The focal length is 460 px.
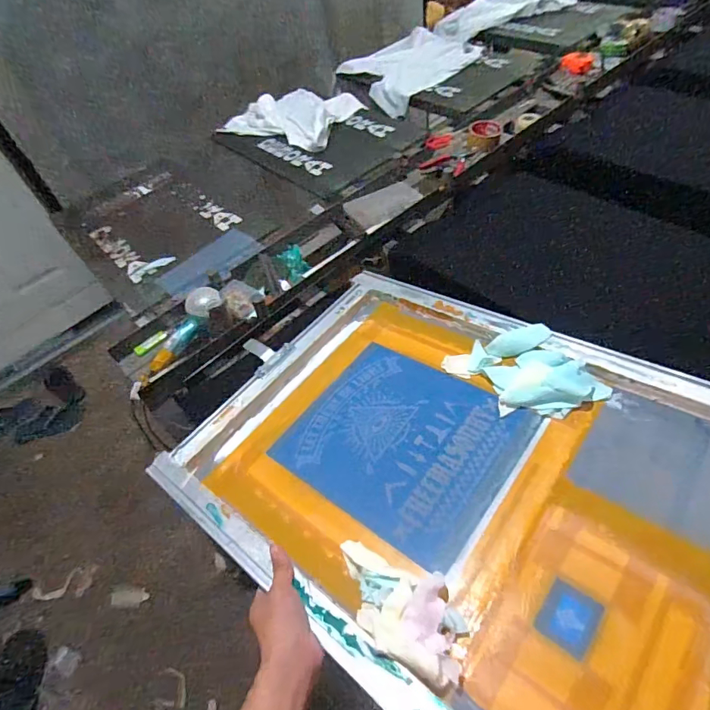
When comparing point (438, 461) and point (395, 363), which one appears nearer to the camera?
point (438, 461)

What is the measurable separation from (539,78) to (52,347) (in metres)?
2.349

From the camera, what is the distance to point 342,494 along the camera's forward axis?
2.062 ft

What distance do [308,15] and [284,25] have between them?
116 millimetres

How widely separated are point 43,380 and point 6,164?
937mm

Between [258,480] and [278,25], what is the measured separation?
7.302ft

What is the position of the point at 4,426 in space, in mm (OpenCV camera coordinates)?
(-1555, 319, 2050)

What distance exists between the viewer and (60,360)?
7.364 feet

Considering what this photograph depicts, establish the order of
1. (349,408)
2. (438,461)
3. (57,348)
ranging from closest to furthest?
(438,461), (349,408), (57,348)

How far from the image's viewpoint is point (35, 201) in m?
2.003

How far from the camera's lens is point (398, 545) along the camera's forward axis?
56.8cm

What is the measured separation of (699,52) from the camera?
126.2cm

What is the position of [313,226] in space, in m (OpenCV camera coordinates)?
(-0.100, -0.309, 1.102)

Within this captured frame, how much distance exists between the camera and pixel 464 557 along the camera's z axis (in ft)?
1.770

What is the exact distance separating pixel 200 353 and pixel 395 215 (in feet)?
1.759

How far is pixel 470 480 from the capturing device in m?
0.604

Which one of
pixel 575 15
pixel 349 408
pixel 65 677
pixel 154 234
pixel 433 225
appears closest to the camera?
pixel 349 408

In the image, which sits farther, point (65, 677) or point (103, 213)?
point (65, 677)

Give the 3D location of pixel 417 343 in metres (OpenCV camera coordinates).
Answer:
(0.108, -0.020, 0.788)

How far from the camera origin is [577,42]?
151.8cm

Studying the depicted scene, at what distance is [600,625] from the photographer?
0.470 m

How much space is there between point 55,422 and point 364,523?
6.772 feet

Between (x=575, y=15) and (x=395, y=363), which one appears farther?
(x=575, y=15)
